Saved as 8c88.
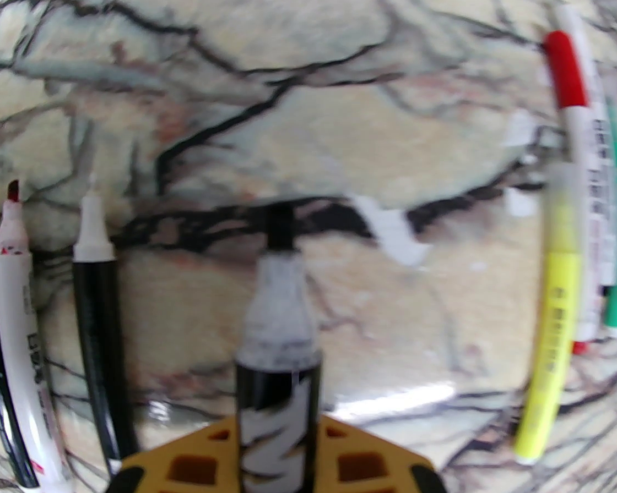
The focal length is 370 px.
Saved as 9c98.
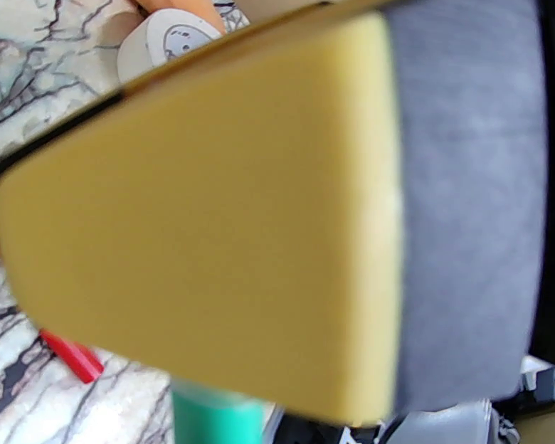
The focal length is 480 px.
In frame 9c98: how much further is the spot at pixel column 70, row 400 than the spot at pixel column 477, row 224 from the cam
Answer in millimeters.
181 mm
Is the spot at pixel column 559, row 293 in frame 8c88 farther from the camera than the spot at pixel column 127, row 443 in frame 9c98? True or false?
False
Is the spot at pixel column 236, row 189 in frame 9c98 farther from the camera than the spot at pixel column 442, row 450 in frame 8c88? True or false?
False
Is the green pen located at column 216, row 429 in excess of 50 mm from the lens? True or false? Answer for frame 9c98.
True
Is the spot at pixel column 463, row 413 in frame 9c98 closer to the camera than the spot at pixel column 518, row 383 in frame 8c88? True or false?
False
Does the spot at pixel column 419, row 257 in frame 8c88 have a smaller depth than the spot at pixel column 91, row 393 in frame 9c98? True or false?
True
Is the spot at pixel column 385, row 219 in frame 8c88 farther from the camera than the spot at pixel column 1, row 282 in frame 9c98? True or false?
False
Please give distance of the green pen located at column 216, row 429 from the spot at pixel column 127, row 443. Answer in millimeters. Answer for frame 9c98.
212 mm
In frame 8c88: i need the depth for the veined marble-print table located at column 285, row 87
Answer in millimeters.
110 mm
